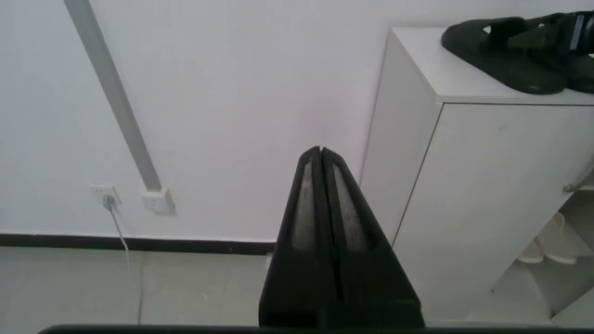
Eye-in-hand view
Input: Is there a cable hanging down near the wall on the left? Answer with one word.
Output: Yes
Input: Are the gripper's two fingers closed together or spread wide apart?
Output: The gripper's two fingers are closed together.
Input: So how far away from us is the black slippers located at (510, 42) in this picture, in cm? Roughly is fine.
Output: Looking through the camera, the black slippers located at (510, 42) is about 43cm away.
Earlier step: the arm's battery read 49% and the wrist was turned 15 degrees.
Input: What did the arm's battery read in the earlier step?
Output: 49%
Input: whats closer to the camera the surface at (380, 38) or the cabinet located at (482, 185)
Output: Comparing how far the surface at (380, 38) and the cabinet located at (482, 185) are from the camera, the nearer is the cabinet located at (482, 185).
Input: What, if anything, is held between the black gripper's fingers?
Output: The gripper isn't holding anything.
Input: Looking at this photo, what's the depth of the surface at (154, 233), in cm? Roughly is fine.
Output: From where the picture was taken, the surface at (154, 233) is about 104cm away.
